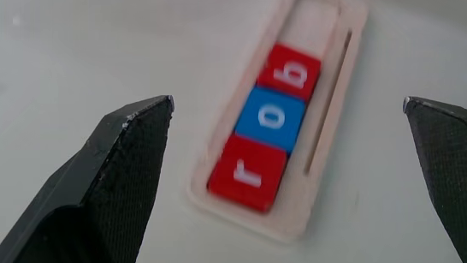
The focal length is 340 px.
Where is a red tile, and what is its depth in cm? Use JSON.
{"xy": [246, 175], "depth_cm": 15.9}
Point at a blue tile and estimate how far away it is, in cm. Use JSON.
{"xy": [271, 116], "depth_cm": 17.8}
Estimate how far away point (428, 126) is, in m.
0.089
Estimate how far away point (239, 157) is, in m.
0.164
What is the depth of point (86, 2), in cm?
22.5
